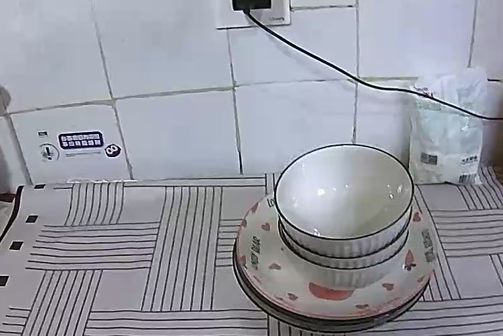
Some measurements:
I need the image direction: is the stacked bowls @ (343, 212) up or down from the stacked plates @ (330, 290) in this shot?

up

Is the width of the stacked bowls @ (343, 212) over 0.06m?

Yes

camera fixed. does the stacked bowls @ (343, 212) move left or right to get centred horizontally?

left

